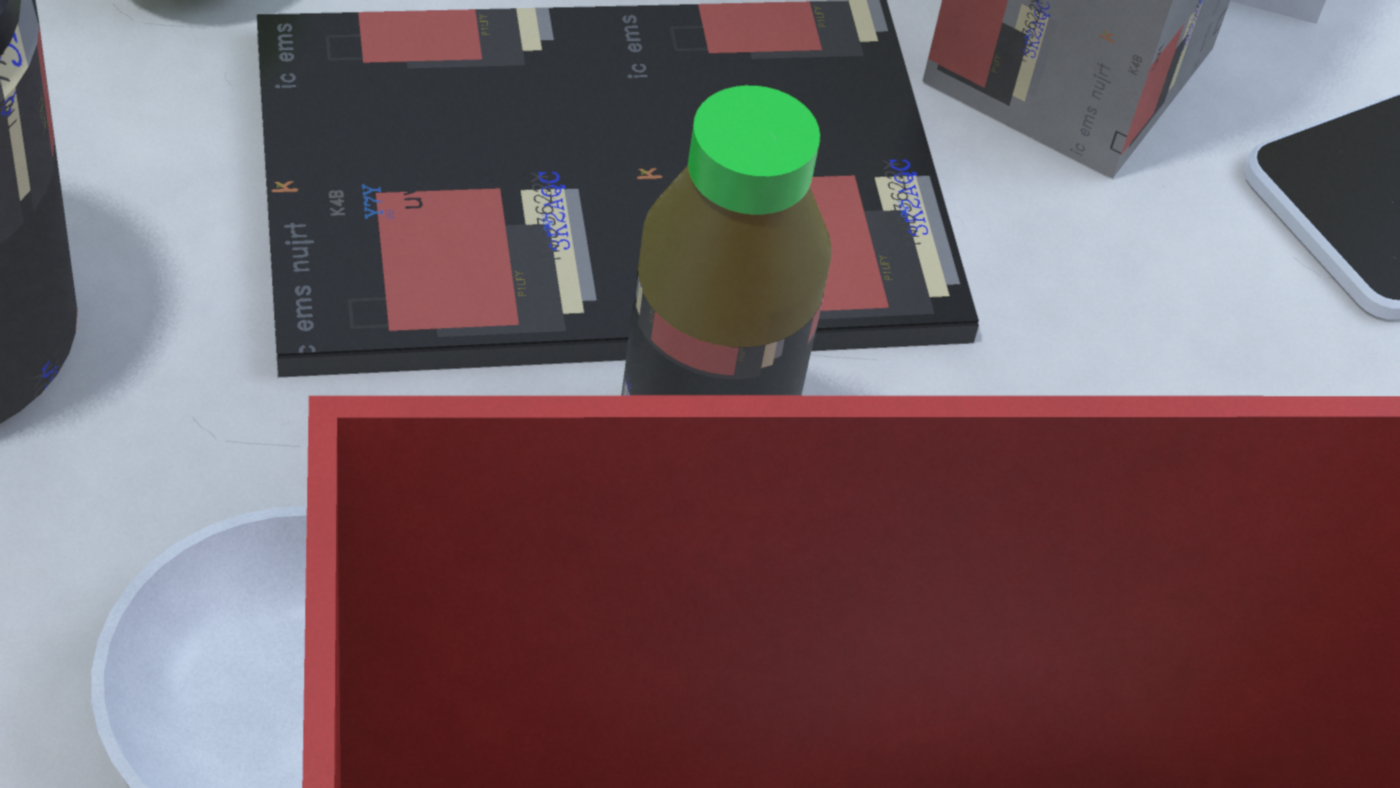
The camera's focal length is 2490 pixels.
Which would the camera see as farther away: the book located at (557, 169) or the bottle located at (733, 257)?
book
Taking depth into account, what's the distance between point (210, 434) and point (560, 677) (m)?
0.232
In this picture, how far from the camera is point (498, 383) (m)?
0.696
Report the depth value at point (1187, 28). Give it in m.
0.757
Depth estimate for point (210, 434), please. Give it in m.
0.674
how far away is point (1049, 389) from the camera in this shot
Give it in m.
0.716
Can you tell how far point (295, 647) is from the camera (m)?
0.630
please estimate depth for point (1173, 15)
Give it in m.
0.727
